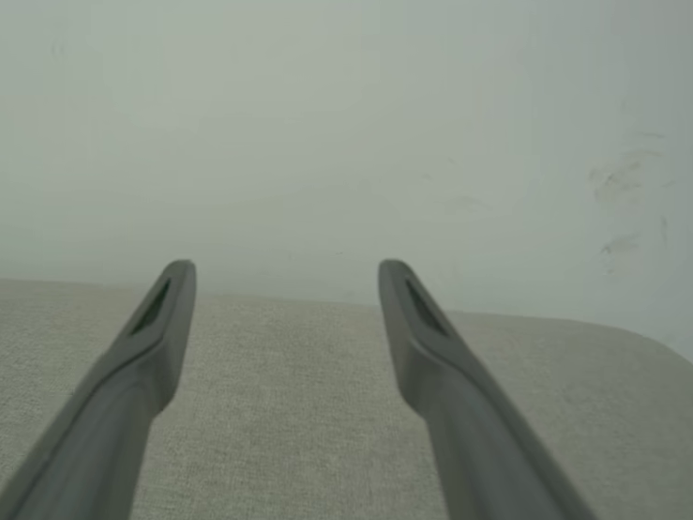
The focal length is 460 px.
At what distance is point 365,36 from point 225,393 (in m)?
0.442

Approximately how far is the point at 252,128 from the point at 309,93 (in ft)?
0.284

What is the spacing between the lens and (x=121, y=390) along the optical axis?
7.2 cm

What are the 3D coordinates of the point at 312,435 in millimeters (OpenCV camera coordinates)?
(-23, 116, 304)

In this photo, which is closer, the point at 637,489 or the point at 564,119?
the point at 637,489

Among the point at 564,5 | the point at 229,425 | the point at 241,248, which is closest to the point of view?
the point at 229,425

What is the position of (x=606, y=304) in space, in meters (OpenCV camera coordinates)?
(0.363, 0.062, 0.696)

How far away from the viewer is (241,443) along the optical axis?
29.0 cm

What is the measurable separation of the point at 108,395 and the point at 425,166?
0.579 meters

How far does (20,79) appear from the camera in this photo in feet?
1.818

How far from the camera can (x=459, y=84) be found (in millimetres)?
574

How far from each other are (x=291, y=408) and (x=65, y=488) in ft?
0.913

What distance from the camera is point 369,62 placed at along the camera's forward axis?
1.840 feet

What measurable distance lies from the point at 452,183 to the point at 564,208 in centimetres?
15.0

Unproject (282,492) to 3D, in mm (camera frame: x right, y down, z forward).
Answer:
(-37, 134, 264)

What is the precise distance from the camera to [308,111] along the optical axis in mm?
581

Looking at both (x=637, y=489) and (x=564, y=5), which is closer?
(x=637, y=489)

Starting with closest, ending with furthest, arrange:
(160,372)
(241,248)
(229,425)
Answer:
(160,372) < (229,425) < (241,248)

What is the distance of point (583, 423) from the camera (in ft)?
1.156

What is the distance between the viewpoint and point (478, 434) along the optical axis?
7.1cm

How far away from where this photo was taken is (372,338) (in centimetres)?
42.3

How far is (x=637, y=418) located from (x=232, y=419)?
0.297 metres

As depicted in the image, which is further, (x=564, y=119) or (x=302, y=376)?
(x=564, y=119)
